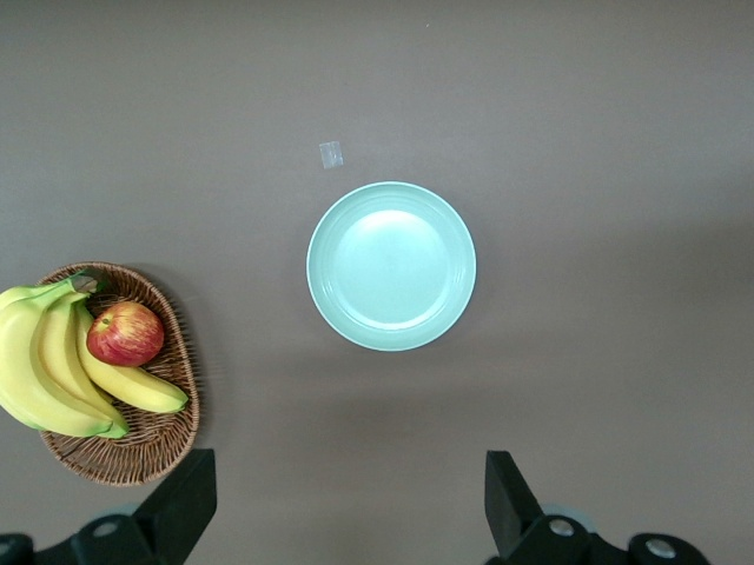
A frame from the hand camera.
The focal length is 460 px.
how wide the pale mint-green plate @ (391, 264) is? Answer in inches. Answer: 7.8 inches.
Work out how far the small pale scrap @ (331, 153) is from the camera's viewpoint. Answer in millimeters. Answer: 546 millimeters.
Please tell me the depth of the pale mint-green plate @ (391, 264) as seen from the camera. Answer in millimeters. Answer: 552 millimeters.
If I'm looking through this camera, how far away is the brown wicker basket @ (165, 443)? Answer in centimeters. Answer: 57.3 centimeters.
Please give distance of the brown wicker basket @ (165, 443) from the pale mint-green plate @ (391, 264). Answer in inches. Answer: 14.3 inches.
